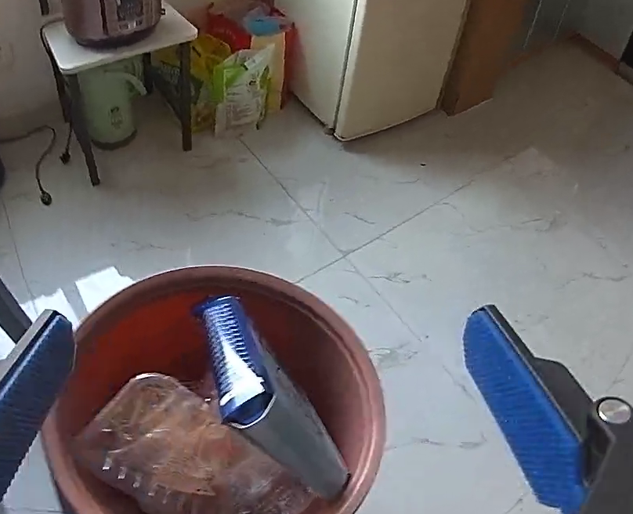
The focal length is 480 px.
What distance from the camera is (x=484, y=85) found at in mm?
1817

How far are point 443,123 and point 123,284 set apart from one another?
1.299m

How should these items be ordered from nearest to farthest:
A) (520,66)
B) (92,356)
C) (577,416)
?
(577,416) → (92,356) → (520,66)

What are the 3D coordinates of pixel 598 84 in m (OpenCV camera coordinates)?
(1.605, -0.871, 2.226)

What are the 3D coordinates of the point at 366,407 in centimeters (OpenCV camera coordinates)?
(4.1, 12.1, 37.2)

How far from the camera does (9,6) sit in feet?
3.614

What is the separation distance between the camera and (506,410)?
0.099 meters

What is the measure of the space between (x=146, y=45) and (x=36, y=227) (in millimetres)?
628

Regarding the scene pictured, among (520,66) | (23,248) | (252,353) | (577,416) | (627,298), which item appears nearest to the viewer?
(577,416)

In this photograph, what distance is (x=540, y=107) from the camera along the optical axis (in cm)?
196.8

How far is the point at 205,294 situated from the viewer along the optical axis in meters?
0.426

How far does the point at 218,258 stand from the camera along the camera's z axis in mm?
1286

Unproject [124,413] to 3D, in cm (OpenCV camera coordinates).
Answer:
(-14.4, 12.7, 34.1)

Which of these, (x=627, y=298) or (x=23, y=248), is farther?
(x=627, y=298)

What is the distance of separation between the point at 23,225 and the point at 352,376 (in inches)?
49.01

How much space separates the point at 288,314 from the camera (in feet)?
1.404

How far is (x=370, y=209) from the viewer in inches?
57.81

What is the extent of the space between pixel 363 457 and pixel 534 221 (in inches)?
55.11

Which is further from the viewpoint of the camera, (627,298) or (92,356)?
(627,298)

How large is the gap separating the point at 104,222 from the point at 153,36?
0.551m

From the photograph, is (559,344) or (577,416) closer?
(577,416)

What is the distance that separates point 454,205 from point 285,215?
1.823 ft

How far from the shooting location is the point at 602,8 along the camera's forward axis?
7.270 feet
